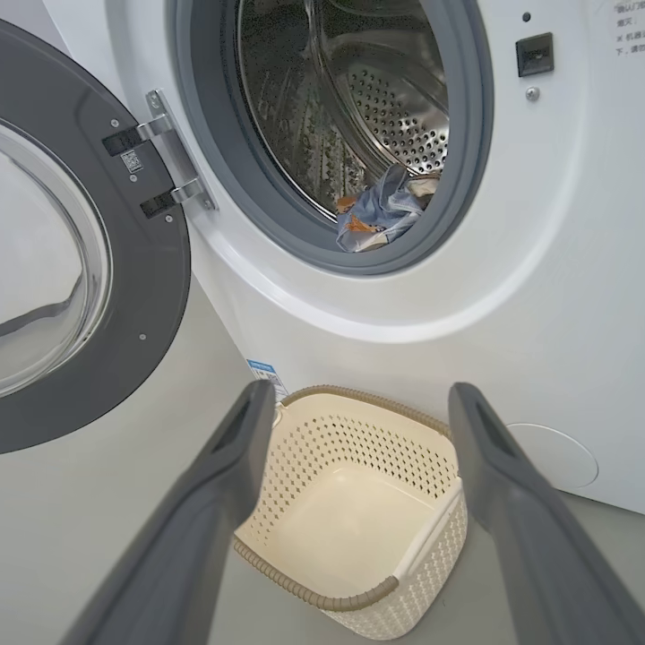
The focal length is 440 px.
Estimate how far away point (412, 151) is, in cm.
65.5
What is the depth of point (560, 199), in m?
0.281
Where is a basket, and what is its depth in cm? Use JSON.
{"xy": [354, 529], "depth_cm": 54.2}
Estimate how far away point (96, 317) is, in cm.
47.6
